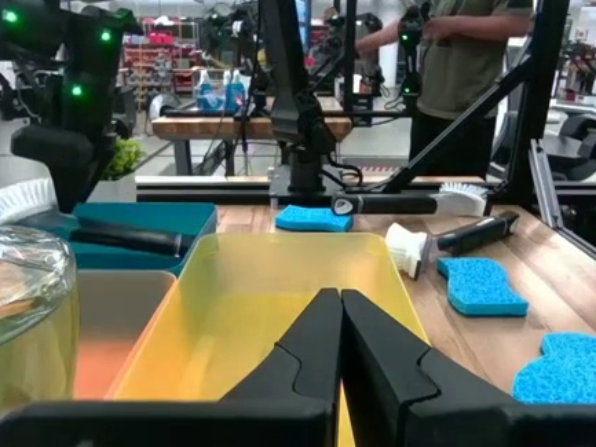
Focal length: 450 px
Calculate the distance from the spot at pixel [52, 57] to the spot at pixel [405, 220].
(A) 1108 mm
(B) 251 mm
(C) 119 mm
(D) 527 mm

(D) 527 mm

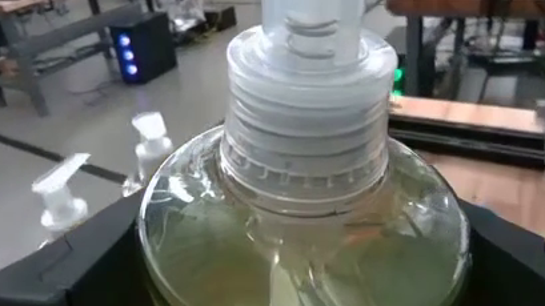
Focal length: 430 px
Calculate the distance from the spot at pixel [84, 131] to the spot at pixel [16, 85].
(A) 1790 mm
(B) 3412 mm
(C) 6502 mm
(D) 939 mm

(D) 939 mm

